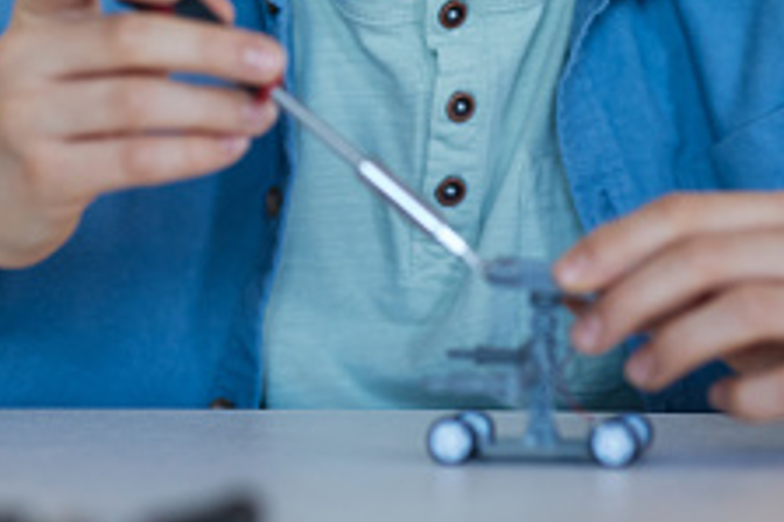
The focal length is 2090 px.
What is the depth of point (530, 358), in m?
0.974
